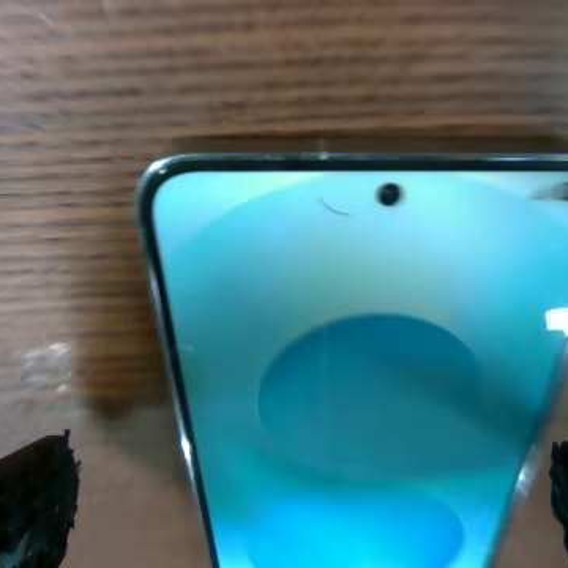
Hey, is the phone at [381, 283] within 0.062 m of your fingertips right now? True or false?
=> true
